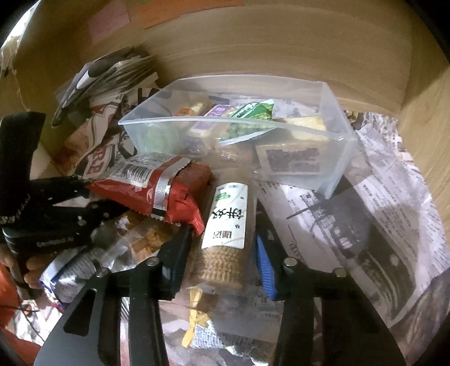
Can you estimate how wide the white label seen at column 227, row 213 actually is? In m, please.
0.024 m
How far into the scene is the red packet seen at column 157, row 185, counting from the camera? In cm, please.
11.7 cm
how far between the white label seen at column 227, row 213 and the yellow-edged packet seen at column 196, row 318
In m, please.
0.084 m
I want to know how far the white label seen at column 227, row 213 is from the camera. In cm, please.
10.7 cm
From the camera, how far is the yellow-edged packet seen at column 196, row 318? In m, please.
0.100 m
